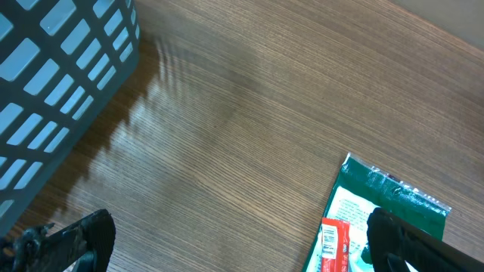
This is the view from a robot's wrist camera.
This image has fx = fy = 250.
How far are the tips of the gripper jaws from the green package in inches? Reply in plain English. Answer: approx 9.9 inches
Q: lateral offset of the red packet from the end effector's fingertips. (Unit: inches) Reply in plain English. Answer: 4.1 inches to the right, more or less.
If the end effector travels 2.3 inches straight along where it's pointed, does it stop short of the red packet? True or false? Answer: true
